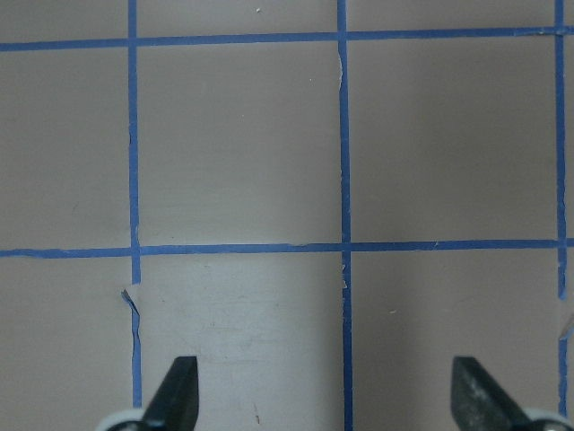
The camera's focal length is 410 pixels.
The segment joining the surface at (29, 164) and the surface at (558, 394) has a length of 66.1 cm.
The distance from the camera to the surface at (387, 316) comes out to 47.2 cm.
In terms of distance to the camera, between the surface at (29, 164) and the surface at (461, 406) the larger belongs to the surface at (29, 164).
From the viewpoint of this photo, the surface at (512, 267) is 46.8 cm away.
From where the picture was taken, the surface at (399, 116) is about 47.0 cm away.
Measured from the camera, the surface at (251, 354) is 47.6 cm away.
